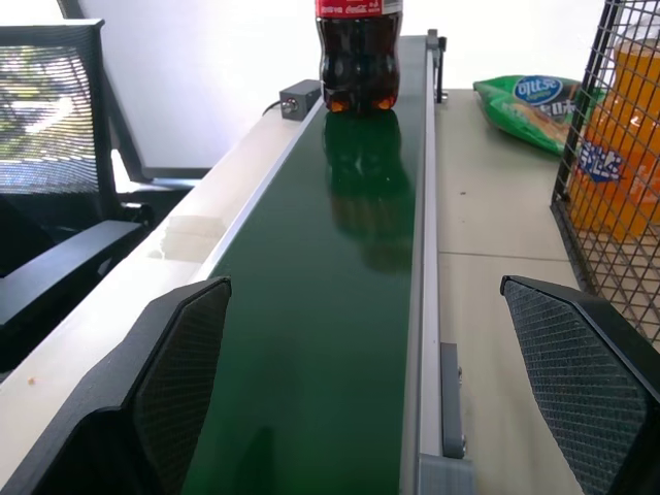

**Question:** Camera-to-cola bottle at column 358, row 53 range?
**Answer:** Approximately 27.8 centimeters

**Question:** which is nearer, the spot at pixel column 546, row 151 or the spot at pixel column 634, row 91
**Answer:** The spot at pixel column 634, row 91

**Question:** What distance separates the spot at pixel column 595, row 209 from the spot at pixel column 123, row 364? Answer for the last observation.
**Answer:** Approximately 28.6 centimeters

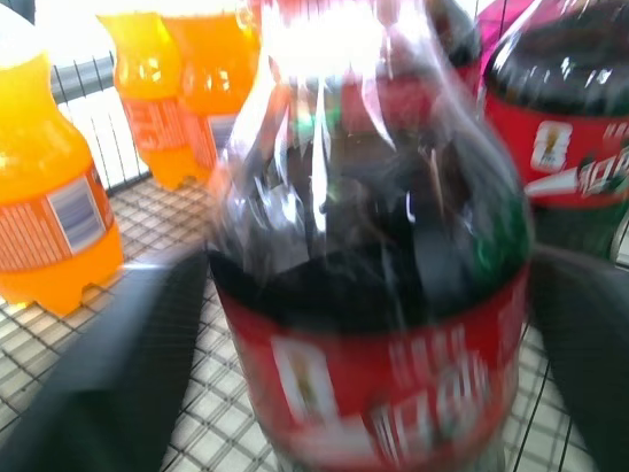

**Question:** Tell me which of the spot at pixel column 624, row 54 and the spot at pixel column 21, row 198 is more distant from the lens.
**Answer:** The spot at pixel column 21, row 198

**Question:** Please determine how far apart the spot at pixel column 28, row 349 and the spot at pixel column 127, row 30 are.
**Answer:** Approximately 18.3 centimeters

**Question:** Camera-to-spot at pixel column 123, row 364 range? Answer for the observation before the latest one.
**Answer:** Approximately 6.2 centimeters

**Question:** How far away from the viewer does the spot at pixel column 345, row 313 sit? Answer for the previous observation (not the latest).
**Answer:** Approximately 13.6 centimeters

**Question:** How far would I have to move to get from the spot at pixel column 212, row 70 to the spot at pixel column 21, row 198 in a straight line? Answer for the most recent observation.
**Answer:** Approximately 11.3 centimeters

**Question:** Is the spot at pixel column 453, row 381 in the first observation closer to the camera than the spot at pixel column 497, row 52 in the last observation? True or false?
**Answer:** True

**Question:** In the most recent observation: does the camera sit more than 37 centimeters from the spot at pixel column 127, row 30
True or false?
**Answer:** False

